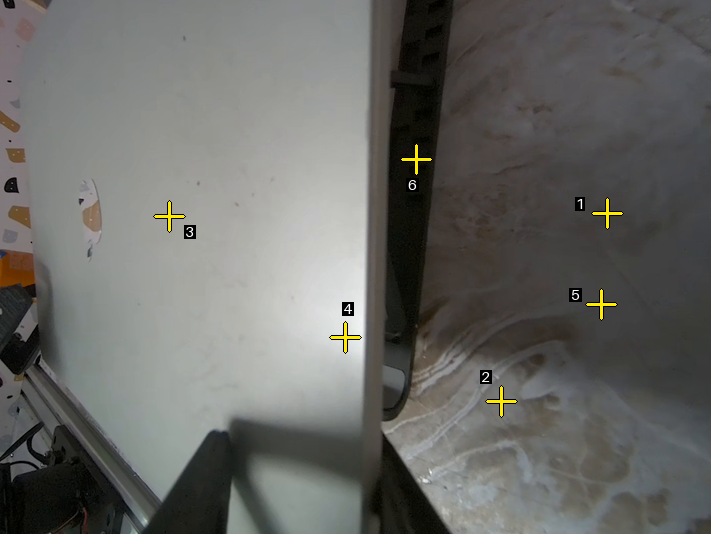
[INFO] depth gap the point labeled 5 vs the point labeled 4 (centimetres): 10.6
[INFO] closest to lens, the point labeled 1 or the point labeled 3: point labeled 3
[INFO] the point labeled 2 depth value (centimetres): 18.8
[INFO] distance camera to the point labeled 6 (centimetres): 21.3
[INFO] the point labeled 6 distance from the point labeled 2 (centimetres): 13.0
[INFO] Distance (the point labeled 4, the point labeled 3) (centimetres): 7.2
